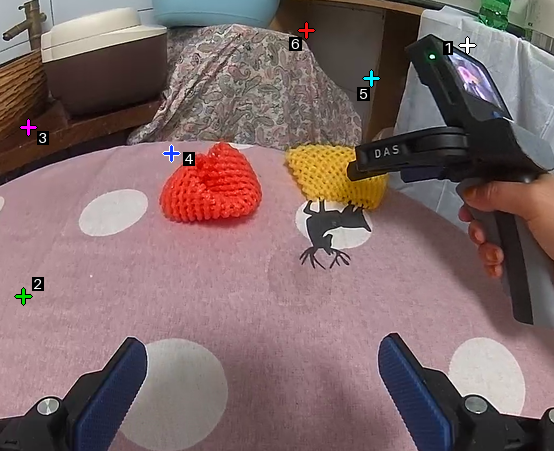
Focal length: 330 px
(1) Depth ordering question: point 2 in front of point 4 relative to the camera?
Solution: Yes
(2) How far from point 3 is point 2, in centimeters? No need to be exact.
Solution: 47 centimetres
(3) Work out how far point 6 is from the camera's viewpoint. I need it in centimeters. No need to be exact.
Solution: 107 centimetres
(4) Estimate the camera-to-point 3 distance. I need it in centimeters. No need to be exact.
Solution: 48 centimetres
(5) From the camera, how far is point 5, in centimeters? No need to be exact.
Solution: 94 centimetres
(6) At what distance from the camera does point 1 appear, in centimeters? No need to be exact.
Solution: 46 centimetres
